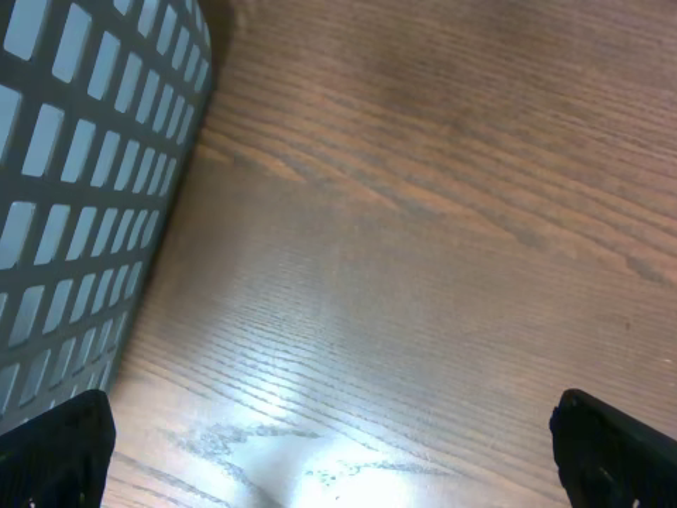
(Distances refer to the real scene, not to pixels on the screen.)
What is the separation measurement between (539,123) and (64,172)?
30.8 cm

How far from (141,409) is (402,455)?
0.689ft

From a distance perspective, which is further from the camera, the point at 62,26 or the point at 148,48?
the point at 148,48

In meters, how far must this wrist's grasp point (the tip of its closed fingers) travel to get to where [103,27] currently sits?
0.174

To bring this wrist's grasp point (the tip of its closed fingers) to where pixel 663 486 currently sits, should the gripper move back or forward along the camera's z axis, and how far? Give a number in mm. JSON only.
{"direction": "back", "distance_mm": 32}

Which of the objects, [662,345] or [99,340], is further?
[662,345]

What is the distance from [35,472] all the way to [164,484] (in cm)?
33.8

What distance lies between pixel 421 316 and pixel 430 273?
0.034 m

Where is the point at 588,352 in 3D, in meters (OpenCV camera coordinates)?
(0.185, 0.073, 0.341)

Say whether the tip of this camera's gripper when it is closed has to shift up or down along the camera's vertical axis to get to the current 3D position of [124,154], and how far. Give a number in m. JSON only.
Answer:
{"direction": "up", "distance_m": 0.084}

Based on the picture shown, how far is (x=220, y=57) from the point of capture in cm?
35.0

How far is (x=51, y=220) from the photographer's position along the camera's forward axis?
18.5 cm

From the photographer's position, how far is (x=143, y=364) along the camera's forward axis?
361 millimetres

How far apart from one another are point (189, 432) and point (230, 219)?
17.3 centimetres

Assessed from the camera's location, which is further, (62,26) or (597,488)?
(62,26)

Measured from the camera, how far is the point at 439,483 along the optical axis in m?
0.351

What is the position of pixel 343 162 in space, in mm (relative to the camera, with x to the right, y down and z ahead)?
(3, -69, 347)

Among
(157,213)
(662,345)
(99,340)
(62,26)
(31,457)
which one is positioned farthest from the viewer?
(662,345)

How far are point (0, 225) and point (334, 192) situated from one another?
0.740ft

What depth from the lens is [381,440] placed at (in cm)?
35.2

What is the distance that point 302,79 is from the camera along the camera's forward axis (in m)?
0.347

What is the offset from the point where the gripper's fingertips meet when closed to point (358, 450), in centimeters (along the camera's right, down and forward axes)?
(1.9, 11.8, 25.9)

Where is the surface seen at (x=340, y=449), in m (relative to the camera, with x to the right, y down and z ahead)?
(0.001, 0.152, 0.354)

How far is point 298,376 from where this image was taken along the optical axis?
35.4 centimetres

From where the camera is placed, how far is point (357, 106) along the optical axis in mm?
345

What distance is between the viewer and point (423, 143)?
0.343 m

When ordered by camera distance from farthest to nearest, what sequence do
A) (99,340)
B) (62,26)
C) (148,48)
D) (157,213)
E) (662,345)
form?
(662,345) > (157,213) > (99,340) > (148,48) > (62,26)
